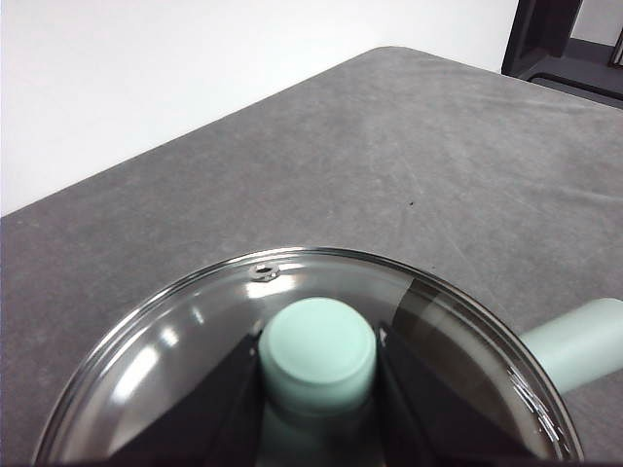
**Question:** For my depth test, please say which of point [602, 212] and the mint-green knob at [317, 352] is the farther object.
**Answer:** Point [602, 212], I'd say.

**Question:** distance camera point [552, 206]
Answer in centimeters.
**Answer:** 45.3 cm, roughly.

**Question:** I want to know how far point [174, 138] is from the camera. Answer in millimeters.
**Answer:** Its depth is about 553 mm.

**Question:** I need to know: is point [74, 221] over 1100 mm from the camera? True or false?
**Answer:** false

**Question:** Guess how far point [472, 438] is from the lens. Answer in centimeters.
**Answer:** About 7.0 cm from the camera.

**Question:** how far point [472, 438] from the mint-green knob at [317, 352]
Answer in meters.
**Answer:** Around 0.044 m, point to point.

